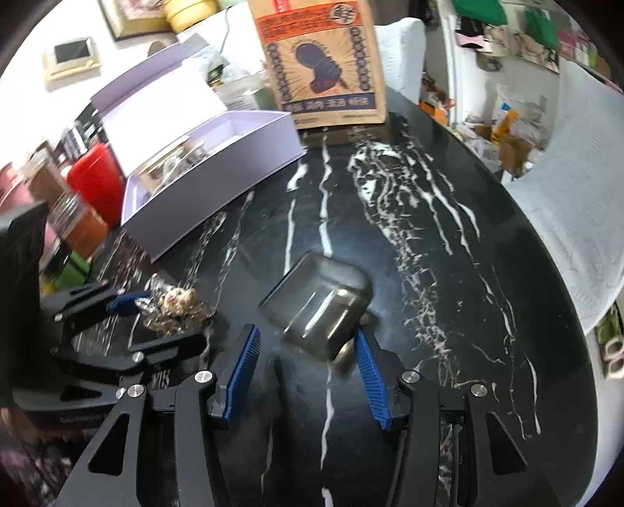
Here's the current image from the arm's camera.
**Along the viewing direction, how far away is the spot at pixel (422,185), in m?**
Somewhere near 0.190 m.

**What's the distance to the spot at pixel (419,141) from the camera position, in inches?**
Roughly 9.4 in.

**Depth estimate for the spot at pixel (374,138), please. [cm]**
Maybe 26.3 cm.

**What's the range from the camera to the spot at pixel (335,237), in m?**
Roughly 0.178 m.

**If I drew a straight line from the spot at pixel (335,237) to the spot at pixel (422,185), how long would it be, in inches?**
Straight line: 3.9 in.

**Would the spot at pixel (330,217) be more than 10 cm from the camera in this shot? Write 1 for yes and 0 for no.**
1

